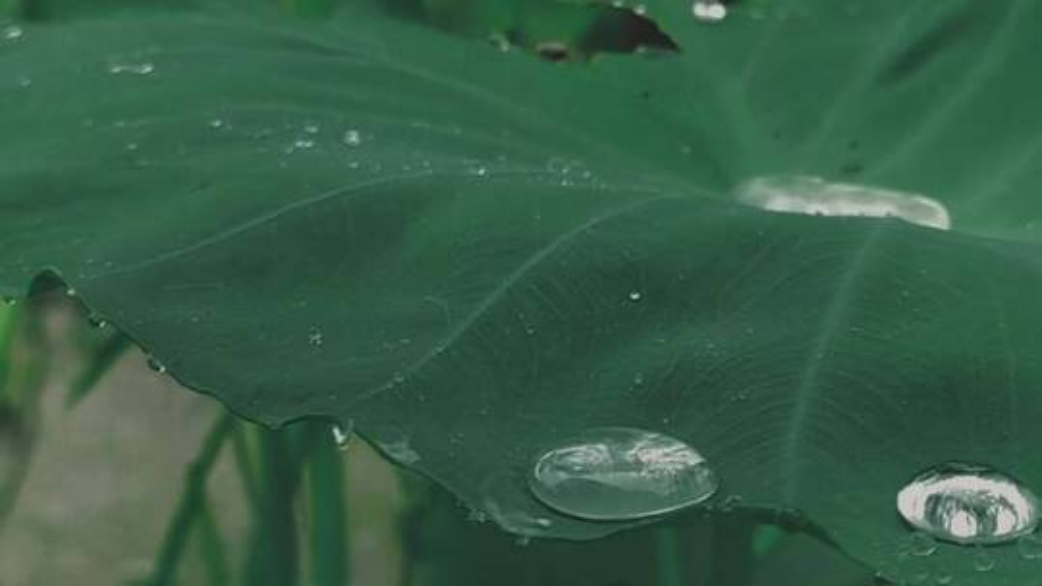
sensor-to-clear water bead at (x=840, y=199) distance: 41.4 centimeters
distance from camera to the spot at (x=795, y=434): 32.3 centimeters
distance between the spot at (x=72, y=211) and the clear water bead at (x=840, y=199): 11.6 centimeters
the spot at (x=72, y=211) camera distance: 36.2 centimeters
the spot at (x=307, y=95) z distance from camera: 39.7 centimeters
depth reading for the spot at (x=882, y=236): 36.1 centimeters
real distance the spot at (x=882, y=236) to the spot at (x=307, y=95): 8.6 centimeters
